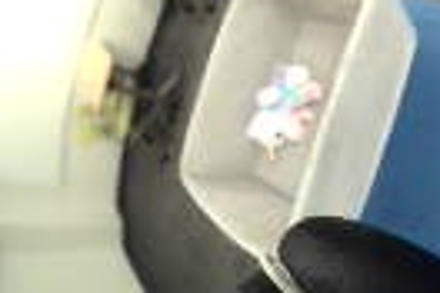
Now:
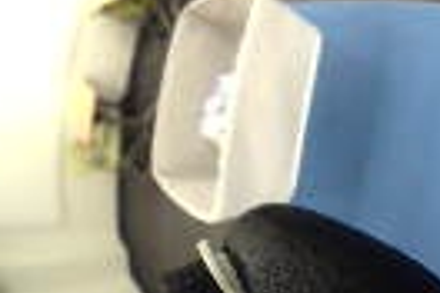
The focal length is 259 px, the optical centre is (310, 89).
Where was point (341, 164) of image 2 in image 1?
[429, 194]
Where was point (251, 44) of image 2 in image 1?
[364, 41]
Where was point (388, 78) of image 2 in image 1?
out of view
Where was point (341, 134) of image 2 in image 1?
[434, 160]
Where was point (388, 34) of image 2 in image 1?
out of view
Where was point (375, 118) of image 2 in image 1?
out of view
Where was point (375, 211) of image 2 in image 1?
out of view
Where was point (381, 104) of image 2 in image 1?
out of view
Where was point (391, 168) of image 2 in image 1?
out of view
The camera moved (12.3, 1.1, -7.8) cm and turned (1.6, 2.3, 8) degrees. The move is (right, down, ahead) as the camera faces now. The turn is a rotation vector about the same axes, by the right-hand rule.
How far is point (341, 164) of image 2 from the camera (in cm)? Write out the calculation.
In image 1: (429, 194)
Lens distortion: too large to triangulate
Depth by eye ≈ 40.8 cm
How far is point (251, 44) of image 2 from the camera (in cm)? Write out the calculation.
In image 1: (364, 41)
Lens distortion: small
With the camera's turn undone = (364, 41) rotated by (-1.6, -2.3, -8) degrees = (346, 43)
Shift in x = 346 - 251 = 95 px
Pixels from centre = 346 - 310 = 36 px
Depth = (focal length · move right - pixels from centre · move ahead) / shift = (259 · 12.3 - 36 · (-7.8)) / 95 = (3185.7 - (-280.8)) / 95 = 3466.5 / 95 = 36.5 cm
